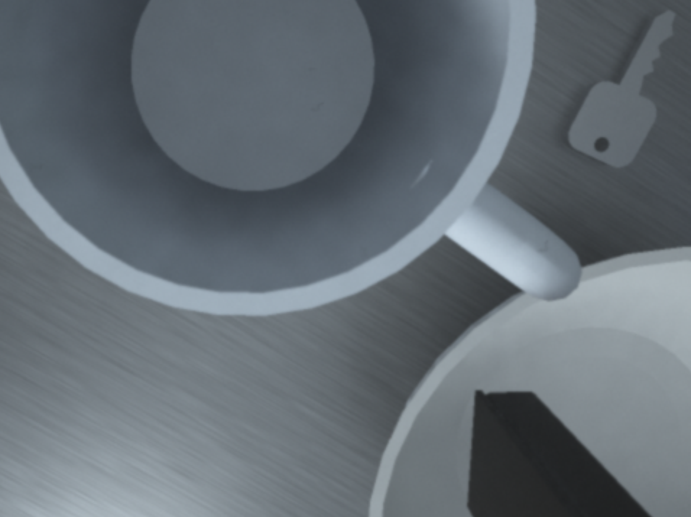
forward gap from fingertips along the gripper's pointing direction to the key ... 7cm.
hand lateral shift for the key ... Right by 11cm.
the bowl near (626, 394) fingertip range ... 14cm.
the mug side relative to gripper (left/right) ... Right.
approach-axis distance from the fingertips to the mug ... 7cm.
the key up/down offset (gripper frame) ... Up by 6cm.
